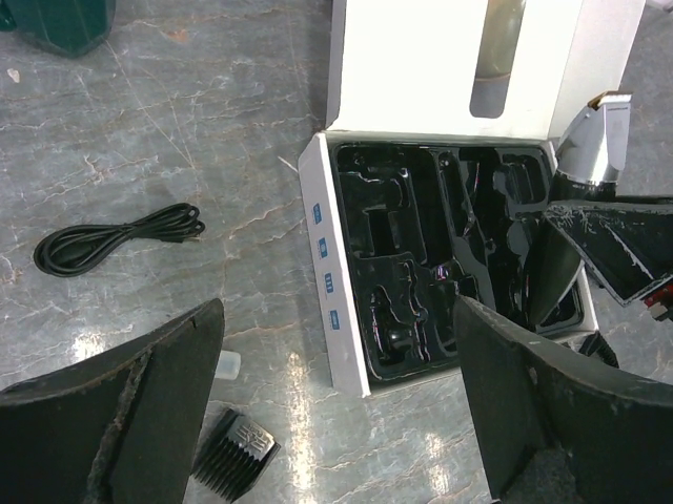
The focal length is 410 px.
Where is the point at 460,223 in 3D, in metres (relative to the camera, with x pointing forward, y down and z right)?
(0.380, -0.028, 0.108)

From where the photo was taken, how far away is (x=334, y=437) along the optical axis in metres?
0.344

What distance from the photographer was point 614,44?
37.2 centimetres

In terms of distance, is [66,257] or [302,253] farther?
[302,253]

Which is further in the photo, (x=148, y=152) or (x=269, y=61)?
(x=269, y=61)

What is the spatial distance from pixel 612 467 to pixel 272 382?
29.5cm

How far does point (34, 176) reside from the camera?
0.290 metres

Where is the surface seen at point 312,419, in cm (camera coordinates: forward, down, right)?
(33.9, 13.7, -2.4)

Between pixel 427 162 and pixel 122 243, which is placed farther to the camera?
pixel 427 162

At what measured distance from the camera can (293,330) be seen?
1.138ft

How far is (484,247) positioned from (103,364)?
1.162ft

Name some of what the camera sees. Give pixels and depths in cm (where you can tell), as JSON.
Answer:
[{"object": "grey worktop", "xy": [211, 126], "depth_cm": 35.0}, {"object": "thin black cable", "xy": [117, 236]}]

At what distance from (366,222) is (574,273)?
17.0 centimetres

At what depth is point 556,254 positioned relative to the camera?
30.6cm

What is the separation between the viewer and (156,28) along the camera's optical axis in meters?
0.346

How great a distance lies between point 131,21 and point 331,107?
18.7 centimetres

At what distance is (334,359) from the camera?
1.108 ft

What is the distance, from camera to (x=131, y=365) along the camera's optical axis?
3.36 inches
